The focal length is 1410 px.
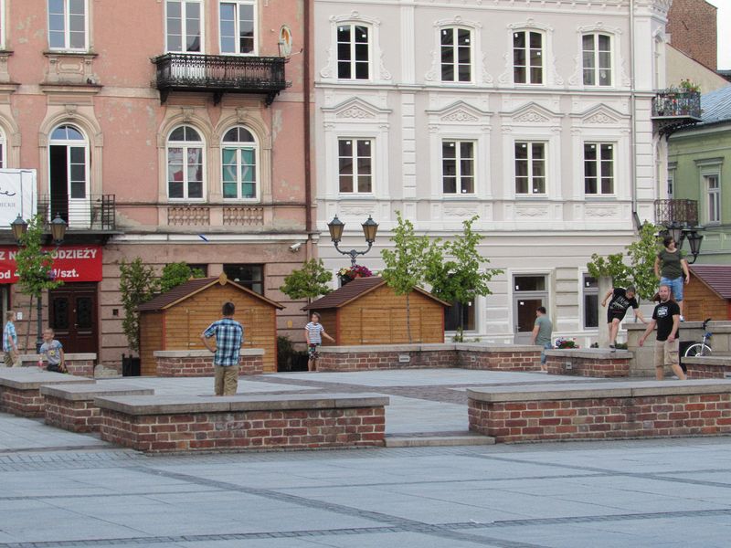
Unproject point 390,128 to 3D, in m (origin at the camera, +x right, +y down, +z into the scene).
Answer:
(0.76, -4.41, 42.62)

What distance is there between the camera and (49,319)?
38.9m

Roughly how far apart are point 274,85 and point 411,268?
8018mm

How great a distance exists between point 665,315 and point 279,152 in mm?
22071

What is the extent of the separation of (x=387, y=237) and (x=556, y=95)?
7467 mm

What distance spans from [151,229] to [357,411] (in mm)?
24650

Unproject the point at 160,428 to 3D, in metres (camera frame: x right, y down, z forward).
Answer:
(-2.22, 1.67, 15.23)

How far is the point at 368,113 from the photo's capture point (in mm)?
42375

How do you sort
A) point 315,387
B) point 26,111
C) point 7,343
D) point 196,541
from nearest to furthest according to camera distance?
point 196,541, point 315,387, point 7,343, point 26,111

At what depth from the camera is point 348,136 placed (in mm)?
42250

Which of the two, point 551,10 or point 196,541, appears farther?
point 551,10

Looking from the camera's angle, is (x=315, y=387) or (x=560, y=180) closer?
(x=315, y=387)

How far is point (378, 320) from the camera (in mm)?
35344

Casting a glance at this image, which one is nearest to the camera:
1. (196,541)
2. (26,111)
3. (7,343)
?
(196,541)

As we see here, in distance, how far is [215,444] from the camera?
1543 centimetres

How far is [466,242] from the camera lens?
38781 millimetres

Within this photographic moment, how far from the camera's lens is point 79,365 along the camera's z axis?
101 feet

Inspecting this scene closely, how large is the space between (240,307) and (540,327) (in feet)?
24.5

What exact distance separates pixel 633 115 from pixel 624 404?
98.2 feet

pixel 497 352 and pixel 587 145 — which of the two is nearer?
pixel 497 352

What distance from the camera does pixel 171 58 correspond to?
39.5 meters

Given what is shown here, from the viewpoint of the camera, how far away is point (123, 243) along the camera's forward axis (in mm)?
39656

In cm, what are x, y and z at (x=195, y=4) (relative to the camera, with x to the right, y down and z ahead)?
(-489, -780, 4072)
